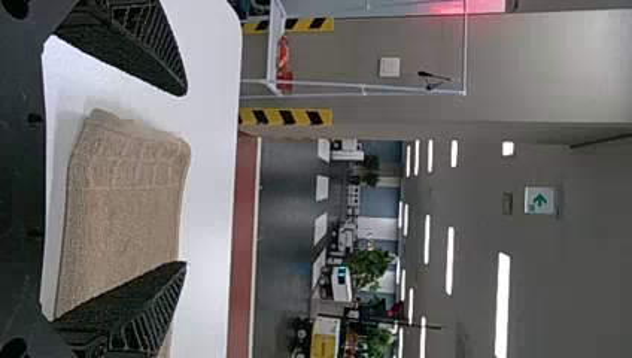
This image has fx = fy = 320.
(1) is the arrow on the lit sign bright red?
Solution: no, it's green
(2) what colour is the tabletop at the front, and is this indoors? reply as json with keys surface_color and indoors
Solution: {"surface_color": "white", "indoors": true}
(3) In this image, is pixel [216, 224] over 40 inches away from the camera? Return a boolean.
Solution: False
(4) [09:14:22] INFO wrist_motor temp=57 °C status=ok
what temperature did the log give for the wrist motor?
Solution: the log gave the wrist motor temperature as 57 °C.
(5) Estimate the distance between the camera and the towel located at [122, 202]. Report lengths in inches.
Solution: 12.7 inches.
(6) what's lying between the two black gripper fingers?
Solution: a folded beige towel
